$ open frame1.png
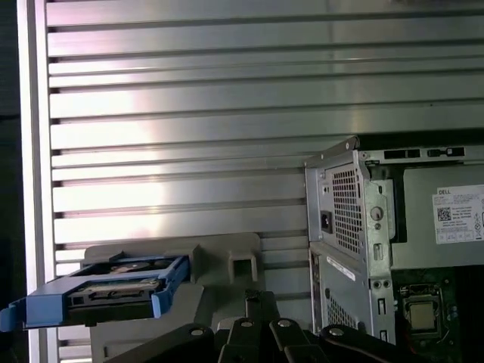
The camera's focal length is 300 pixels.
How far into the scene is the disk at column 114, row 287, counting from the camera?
~9 inches.
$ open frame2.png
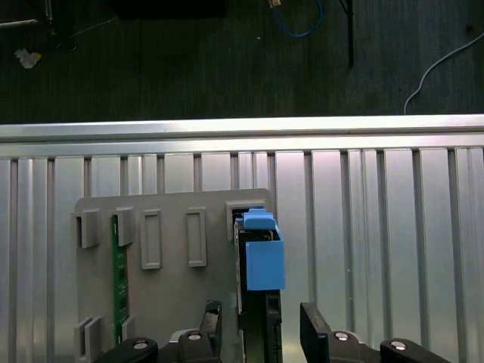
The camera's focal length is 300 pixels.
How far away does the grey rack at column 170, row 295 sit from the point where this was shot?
~12 inches.
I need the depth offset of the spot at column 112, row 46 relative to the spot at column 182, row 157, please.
~33 inches.
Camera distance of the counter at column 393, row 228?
~13 inches.
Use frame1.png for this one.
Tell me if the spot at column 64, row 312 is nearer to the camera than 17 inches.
Yes.
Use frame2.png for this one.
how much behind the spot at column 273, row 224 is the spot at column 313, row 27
~40 inches.
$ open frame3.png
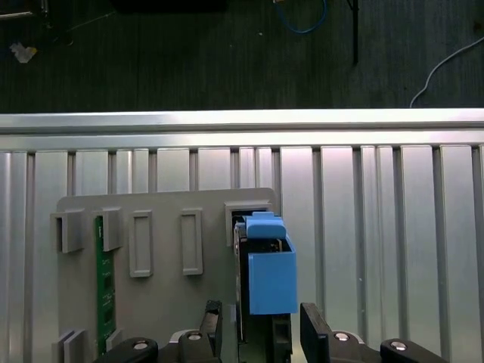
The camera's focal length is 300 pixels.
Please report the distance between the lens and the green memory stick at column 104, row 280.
~10 inches.
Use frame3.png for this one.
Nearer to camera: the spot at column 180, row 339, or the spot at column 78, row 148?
The spot at column 180, row 339.
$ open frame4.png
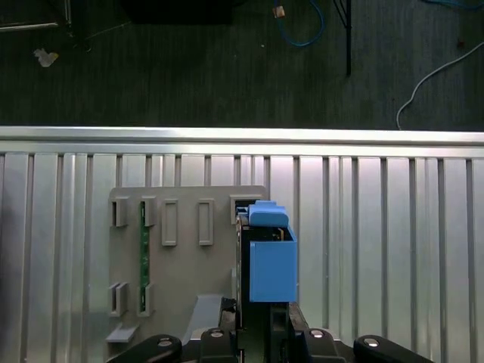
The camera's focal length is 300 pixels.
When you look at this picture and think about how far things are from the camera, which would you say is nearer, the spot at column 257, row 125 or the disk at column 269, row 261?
The disk at column 269, row 261.
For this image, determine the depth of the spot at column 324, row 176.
~16 inches.
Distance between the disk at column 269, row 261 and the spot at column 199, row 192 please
~11 inches.
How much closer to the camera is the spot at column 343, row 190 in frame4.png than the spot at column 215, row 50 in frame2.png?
30 inches.
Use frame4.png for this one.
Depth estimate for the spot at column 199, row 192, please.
~15 inches.
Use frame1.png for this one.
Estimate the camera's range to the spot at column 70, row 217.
~15 inches.
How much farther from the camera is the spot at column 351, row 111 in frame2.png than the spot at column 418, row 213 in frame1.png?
37 inches.
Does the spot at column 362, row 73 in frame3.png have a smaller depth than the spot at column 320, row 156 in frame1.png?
No.
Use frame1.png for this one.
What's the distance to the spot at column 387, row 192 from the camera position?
~8 inches.
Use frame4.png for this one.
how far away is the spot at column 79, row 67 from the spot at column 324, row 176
~48 inches.
